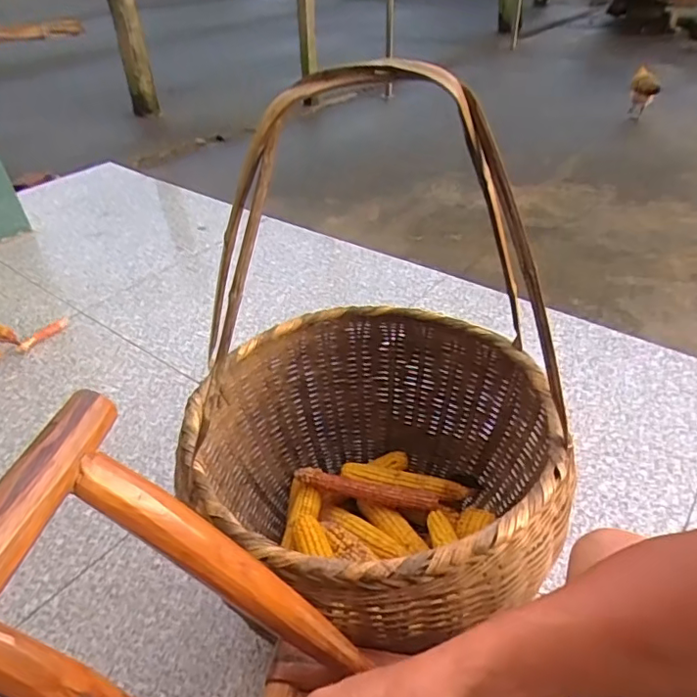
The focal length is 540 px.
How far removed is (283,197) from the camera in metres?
2.221

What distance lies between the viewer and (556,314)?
4.993 feet

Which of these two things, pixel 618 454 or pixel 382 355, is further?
pixel 618 454

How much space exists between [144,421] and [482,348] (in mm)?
802

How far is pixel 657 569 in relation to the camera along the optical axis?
0.359 m

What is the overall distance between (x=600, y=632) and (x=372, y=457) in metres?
0.762

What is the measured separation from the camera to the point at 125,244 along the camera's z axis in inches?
76.34

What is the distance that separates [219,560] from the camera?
1.361 ft

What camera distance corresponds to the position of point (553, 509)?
0.609 m

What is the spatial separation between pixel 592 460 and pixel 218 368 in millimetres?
851

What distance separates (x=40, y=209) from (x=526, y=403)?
2.204 meters

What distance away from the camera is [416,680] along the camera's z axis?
32.3 centimetres

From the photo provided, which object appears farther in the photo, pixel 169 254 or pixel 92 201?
pixel 92 201

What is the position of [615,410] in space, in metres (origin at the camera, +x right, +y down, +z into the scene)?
(0.599, 0.140, 1.222)

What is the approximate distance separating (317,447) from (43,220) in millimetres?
1741

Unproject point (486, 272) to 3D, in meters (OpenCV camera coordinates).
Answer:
(0.488, -0.269, 1.930)

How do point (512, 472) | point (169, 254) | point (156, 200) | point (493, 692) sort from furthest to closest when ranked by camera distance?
point (156, 200) → point (169, 254) → point (512, 472) → point (493, 692)

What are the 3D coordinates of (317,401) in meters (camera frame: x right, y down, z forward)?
(-0.059, 0.103, 1.048)

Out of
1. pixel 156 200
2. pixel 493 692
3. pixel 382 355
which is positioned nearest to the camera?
pixel 493 692

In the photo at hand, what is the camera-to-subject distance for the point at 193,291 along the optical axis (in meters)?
1.708

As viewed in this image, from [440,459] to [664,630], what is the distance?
705 millimetres

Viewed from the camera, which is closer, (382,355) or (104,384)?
(382,355)

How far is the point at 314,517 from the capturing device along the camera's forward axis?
35.81 inches
